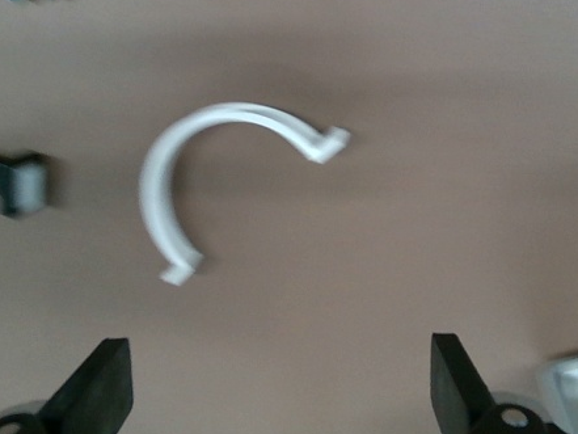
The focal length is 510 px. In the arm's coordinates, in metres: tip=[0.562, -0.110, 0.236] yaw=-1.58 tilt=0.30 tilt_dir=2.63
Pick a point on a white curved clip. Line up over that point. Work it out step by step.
White curved clip: pixel (319, 147)
Spot straight below the gripper: (348, 125)
Gap right in the image ≈ -0.020 m
Gap up in the image ≈ -0.011 m
Image right, in the arm's axes = (cos(yaw), sin(yaw)) = (cos(-1.58), sin(-1.58)) = (-0.009, -1.000)
Image up, in the arm's axes = (-sin(yaw), cos(yaw)) = (1.000, -0.009)
Move = gap right × image right + gap up × image up = -0.020 × (-0.009, -1.000) + (-0.011) × (1.000, -0.009) = (-0.011, 0.020) m
Target = tip + move = (0.562, -0.110) + (-0.011, 0.020) = (0.551, -0.090) m
Length of the move = √((-0.011)² + 0.020²) = 0.023 m
Lined up to begin with (within 0.02 m)? 0.023 ≥ 0.02, so no
